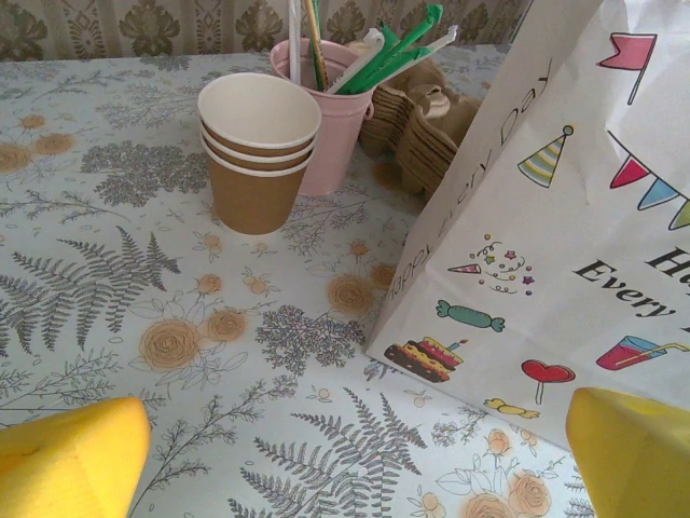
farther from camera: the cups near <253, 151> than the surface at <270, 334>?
No.
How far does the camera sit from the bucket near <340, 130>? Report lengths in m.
0.370
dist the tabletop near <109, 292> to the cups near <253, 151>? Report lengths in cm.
15.5
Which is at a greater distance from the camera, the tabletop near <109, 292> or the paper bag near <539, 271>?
tabletop
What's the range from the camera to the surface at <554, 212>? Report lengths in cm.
18.6
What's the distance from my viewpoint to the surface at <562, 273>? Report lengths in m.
0.203
